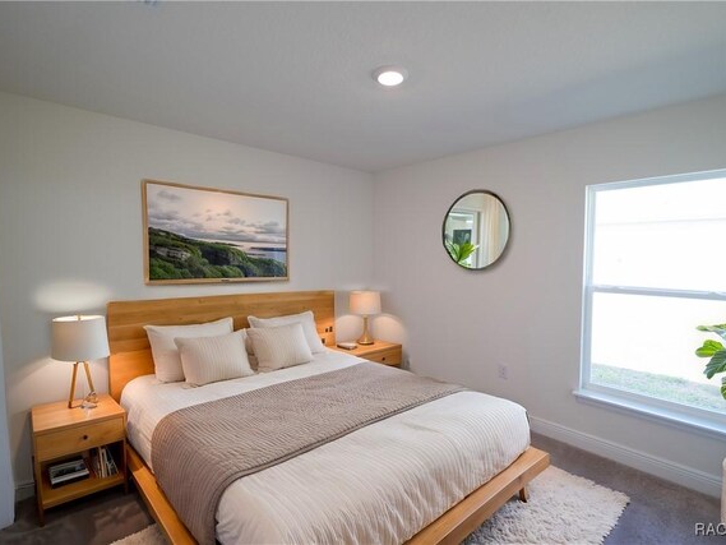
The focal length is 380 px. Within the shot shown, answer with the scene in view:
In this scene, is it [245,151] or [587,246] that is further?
[245,151]

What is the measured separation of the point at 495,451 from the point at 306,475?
1.05 m

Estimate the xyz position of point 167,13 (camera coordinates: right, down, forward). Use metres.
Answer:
(-0.79, -1.06, 1.59)

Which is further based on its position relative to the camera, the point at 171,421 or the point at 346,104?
the point at 346,104

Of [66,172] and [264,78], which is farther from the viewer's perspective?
[66,172]

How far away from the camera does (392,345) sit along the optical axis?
405cm

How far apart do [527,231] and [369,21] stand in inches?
84.7

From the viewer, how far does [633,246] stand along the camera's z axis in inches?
104

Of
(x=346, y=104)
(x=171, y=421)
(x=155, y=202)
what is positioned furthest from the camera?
(x=155, y=202)

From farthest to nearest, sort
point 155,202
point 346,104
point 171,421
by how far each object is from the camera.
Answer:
point 155,202 > point 346,104 > point 171,421

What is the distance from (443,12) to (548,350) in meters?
2.52

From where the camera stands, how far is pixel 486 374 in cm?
340

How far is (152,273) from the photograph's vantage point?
295cm

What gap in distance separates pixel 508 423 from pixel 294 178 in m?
2.84

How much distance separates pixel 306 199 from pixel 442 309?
69.1 inches

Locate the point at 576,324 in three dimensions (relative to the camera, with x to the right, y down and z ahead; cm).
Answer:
(164, 40, 282)

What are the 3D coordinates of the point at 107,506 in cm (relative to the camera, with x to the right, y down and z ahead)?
(-148, 136, 229)

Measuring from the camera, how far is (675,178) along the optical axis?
240 centimetres

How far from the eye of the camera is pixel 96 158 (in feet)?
8.87

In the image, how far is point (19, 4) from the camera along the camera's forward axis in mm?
1557

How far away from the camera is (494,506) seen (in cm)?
188

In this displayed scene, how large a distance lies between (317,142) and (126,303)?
192 cm

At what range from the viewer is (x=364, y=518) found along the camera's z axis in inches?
55.8
